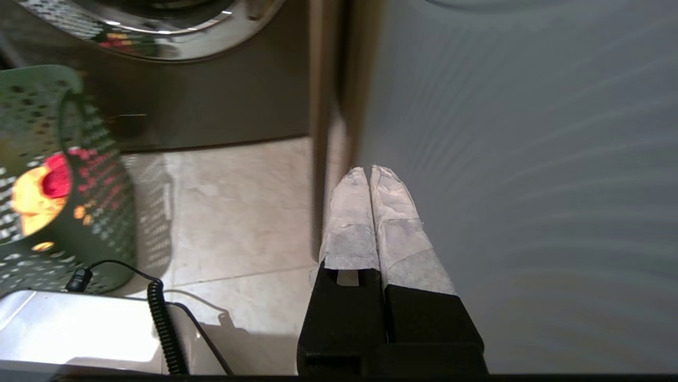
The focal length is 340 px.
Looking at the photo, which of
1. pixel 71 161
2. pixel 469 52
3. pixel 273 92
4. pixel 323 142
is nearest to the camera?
pixel 469 52

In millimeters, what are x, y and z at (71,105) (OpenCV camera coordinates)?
(-452, -144, 571)

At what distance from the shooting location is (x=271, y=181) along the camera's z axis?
895mm

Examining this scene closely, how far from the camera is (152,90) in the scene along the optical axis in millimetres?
748

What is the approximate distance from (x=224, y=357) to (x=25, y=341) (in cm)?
31.6

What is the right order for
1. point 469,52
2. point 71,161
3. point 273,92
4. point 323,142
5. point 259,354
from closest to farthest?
point 469,52 → point 323,142 → point 71,161 → point 259,354 → point 273,92

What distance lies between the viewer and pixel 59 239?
50.2cm

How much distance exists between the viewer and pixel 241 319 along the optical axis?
70.4cm

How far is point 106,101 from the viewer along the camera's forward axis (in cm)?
75.9

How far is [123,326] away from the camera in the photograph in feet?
1.514

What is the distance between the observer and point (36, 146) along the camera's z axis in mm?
747

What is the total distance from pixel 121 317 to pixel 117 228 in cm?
26.4

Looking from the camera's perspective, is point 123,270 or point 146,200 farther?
point 146,200

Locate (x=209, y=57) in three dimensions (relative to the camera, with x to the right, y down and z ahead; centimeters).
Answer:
(-26.9, -27.4, 70.0)

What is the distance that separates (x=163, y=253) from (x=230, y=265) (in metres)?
0.155

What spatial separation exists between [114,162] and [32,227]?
19.8 cm

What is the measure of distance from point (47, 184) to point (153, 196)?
0.216 metres

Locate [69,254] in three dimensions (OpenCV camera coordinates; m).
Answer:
(-0.432, 0.102, 0.539)

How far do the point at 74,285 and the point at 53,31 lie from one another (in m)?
0.462

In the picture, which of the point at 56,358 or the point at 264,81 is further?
the point at 264,81

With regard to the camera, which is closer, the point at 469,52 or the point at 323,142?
the point at 469,52

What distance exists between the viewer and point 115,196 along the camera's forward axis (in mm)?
693

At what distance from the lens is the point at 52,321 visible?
1.496 feet
